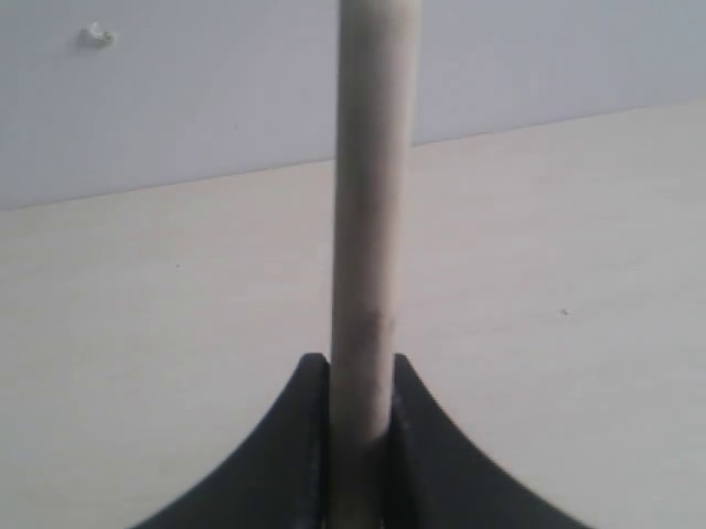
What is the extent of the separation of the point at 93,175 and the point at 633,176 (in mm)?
424

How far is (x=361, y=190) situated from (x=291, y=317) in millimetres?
252

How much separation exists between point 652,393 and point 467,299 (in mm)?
102

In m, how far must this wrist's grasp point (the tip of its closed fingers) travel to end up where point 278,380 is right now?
0.168

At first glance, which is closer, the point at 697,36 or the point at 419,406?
the point at 419,406

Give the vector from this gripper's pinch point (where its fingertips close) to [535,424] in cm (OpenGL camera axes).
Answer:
(8.3, -5.0, -12.6)

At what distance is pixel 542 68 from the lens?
464 mm

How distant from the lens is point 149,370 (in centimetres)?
29.2

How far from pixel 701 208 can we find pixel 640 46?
0.582 ft

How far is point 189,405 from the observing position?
0.272m

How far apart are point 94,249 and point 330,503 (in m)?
0.354

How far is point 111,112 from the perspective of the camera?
422mm

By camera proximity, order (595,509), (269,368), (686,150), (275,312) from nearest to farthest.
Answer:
(595,509), (269,368), (275,312), (686,150)

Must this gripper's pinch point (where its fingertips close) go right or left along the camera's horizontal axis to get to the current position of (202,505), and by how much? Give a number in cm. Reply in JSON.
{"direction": "left", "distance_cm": 1.7}

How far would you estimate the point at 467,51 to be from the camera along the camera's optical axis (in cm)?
44.2

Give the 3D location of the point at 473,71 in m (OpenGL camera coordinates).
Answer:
(0.102, 0.143, -0.453)

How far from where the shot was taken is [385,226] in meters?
0.074

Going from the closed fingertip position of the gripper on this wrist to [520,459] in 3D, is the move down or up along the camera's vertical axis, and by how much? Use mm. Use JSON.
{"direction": "down", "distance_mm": 60}

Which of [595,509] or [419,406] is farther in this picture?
[595,509]

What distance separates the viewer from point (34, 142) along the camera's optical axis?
42.7 cm

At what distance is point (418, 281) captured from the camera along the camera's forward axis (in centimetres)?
33.3

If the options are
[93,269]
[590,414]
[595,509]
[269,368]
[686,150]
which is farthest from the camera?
[686,150]

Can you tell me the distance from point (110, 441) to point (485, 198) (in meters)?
0.286

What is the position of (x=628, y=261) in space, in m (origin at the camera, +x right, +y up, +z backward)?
(0.167, -0.011, -0.331)

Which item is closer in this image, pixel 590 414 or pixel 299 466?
pixel 299 466

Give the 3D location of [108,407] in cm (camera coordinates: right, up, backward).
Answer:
(-12.2, -8.2, -27.6)

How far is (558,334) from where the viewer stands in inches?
11.36
